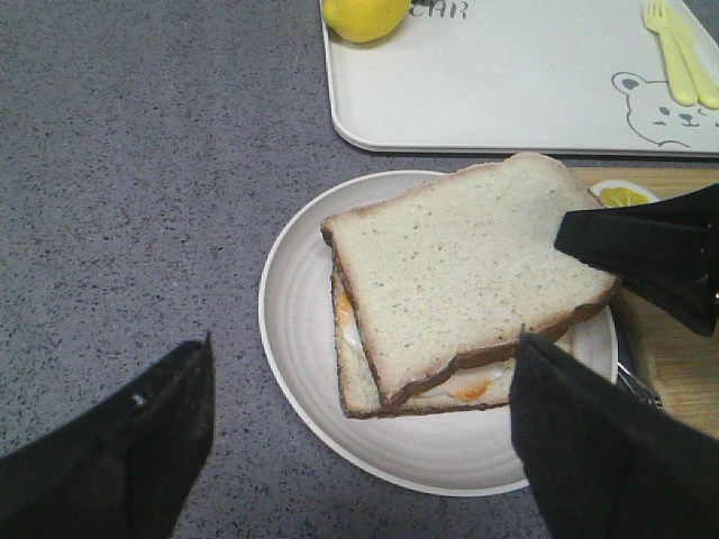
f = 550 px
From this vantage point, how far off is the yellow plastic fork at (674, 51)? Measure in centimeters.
52.4
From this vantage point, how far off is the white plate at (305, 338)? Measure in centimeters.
30.9
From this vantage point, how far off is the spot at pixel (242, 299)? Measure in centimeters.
32.4
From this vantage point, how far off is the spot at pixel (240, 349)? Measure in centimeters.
30.5
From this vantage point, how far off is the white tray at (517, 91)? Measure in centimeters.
47.0
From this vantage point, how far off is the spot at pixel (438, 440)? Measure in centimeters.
28.8
